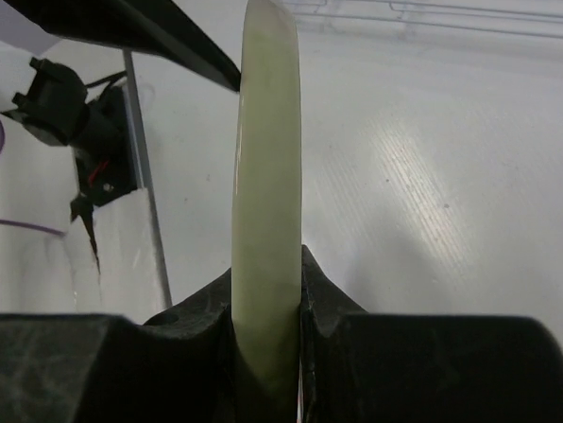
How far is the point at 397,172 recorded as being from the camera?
377 mm

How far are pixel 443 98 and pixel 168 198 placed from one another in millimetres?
350

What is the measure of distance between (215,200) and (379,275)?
216 mm

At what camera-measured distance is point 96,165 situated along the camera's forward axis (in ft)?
1.78

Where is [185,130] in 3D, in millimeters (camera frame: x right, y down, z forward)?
(-132, -112, 515)

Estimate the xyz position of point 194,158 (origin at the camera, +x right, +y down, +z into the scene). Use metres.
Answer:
(-0.115, -0.070, 0.492)

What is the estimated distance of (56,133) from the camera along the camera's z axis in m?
0.45

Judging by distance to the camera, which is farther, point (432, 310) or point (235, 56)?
point (235, 56)

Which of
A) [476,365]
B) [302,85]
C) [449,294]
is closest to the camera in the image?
[476,365]

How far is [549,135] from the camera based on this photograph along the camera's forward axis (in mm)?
330

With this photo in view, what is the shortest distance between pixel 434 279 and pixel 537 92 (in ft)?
0.68

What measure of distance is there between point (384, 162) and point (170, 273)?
28.0 centimetres

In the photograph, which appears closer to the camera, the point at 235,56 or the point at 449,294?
the point at 449,294

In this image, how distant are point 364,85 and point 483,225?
20.4cm

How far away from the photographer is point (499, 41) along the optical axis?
376mm

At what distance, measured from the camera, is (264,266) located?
3.30 inches

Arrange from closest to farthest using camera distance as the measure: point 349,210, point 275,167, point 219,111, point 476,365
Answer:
point 476,365
point 275,167
point 349,210
point 219,111

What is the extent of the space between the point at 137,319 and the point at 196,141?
0.770 ft

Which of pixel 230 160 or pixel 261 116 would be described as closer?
pixel 261 116

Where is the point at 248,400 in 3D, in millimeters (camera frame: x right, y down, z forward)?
(-7, 40, 79)

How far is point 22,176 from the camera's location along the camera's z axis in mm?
637

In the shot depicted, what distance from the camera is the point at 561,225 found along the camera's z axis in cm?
30.6

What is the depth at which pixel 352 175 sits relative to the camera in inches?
15.57
